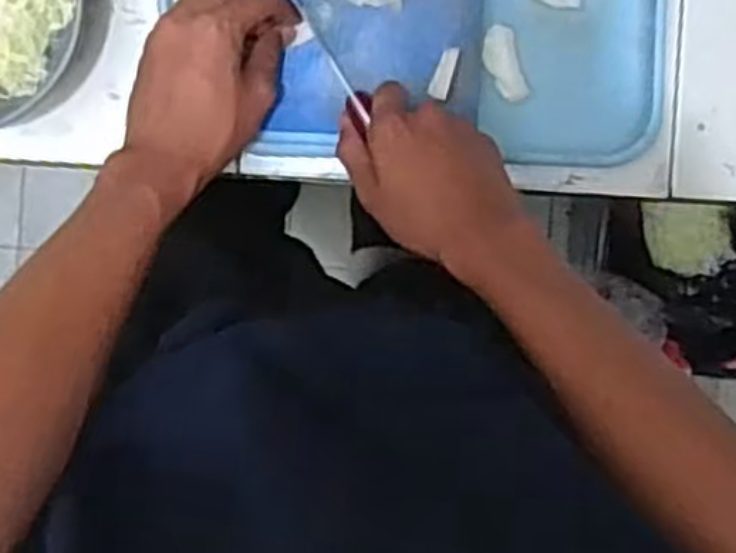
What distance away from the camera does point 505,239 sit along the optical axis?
21.18 inches

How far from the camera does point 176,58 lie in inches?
21.83

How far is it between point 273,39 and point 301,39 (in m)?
0.025

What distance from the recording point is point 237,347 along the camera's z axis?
47.2 cm

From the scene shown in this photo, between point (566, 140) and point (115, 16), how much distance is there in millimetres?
316

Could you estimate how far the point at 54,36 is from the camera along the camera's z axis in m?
0.646

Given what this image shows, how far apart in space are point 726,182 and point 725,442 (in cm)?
29.2

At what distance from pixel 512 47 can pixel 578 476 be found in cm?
33.9

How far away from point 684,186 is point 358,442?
0.376 metres

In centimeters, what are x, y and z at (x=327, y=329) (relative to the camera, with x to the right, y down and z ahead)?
(-1.8, 2.4, 48.5)

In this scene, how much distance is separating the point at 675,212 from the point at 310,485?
81.4 centimetres

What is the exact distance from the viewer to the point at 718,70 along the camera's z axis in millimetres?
666

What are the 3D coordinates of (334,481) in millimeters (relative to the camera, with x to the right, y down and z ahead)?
(-12, 77, 396)

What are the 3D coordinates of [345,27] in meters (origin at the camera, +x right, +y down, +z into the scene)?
(-0.014, -0.164, 0.646)

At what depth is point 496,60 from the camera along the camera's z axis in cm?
65.2

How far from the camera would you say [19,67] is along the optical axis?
0.641 meters

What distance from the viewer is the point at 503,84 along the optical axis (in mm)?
654

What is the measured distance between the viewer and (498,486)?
393mm
